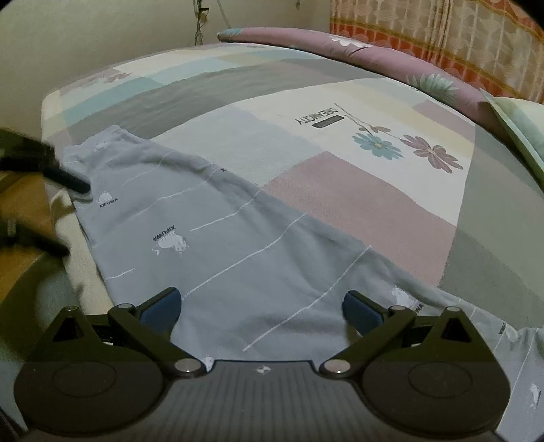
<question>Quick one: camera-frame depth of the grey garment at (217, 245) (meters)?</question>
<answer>about 0.173 m</answer>
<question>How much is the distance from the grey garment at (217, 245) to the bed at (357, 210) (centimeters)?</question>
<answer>about 12.4 cm</answer>
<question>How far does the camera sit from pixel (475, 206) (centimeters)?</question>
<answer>about 23.9 cm</answer>
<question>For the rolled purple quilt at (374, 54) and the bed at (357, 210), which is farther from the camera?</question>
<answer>the rolled purple quilt</answer>
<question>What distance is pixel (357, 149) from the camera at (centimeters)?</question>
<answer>about 29.2 cm</answer>
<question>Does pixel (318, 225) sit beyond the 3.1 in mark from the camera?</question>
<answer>yes</answer>
